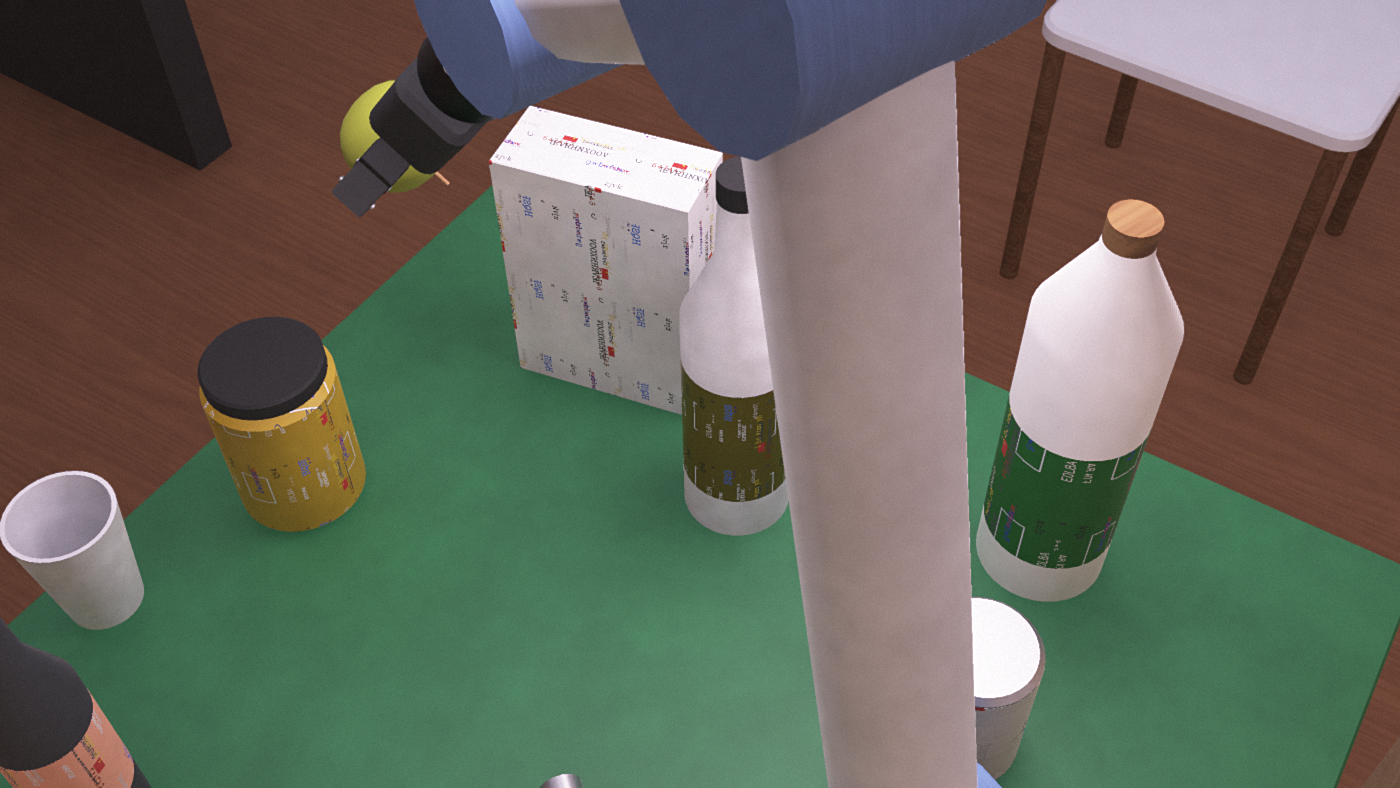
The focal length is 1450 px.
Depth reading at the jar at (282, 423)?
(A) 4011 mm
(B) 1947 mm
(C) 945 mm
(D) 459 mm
C
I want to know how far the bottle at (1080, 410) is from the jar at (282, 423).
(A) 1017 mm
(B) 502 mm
B
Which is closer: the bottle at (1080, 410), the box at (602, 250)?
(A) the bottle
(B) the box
A
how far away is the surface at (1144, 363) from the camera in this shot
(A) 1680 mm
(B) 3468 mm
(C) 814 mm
C
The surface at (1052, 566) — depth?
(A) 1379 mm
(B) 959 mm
B
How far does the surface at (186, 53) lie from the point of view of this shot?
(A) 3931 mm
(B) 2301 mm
B
